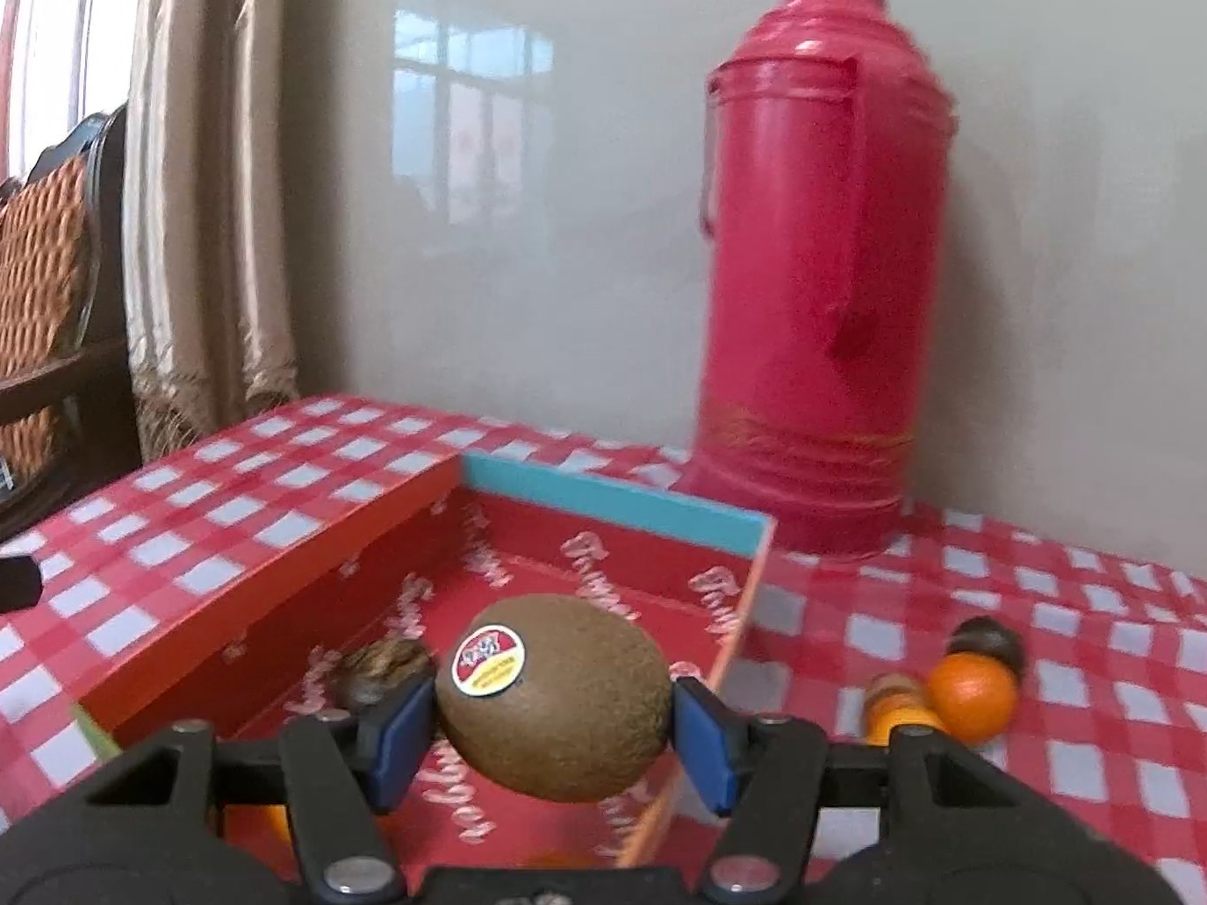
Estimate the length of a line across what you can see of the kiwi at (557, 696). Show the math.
Actual span ≈ 4.0 cm
Endpoints: (514, 789), (598, 609)
Span in the image = √((598 − 514)² + (789 − 609)²) = 199 px
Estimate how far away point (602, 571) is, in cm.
33.5
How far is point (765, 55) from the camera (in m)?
0.27
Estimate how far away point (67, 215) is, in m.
0.62
